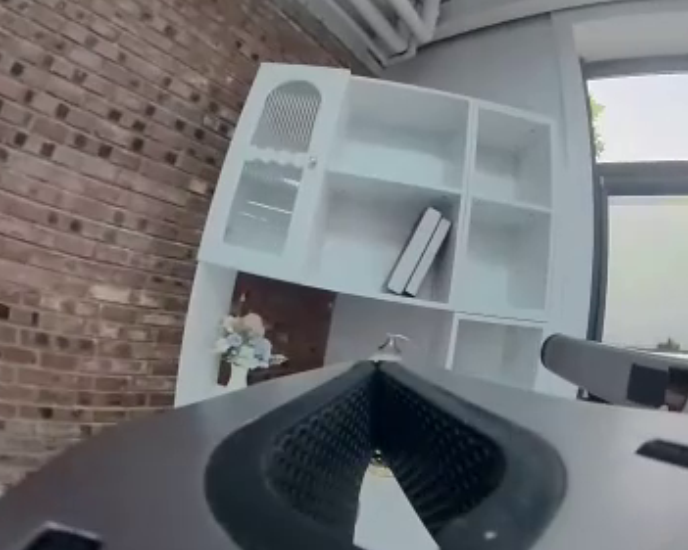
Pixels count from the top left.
Input: Find the distance between the spot at pixel (518, 128) and the spot at pixel (485, 417). In inches, please. Just the number.
Output: 41.0
Input: The spot at pixel (589, 361) is how far from the spot at pixel (171, 226) (inches)? Just the number.
Output: 43.6
Input: What is the distance between the camera and the spot at pixel (485, 417) (inches)? Just the number.
Output: 2.8
Input: Where along the depth axis is the spot at pixel (171, 226), counting from the camera (inches)? Just the number.
Output: 37.2
